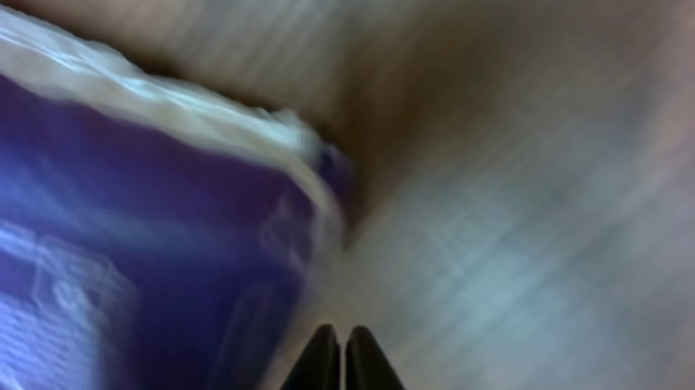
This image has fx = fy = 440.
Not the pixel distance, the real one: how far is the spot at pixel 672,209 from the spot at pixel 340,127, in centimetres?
around 7.9 centimetres
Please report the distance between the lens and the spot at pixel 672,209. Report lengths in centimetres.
around 10.2 centimetres
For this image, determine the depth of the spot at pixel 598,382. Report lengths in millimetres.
around 123 millimetres
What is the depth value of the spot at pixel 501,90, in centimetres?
around 9.7 centimetres
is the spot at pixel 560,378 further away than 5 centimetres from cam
yes
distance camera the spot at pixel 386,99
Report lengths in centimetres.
around 10.0 centimetres
